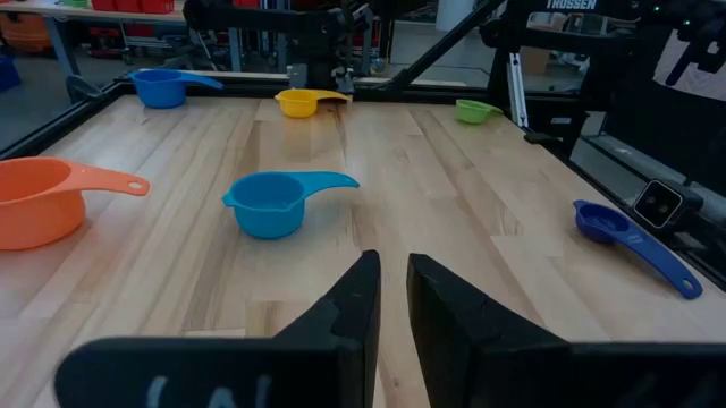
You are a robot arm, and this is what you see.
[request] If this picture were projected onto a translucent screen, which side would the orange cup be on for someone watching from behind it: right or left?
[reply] Right
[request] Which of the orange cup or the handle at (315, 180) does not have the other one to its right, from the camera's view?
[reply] The handle
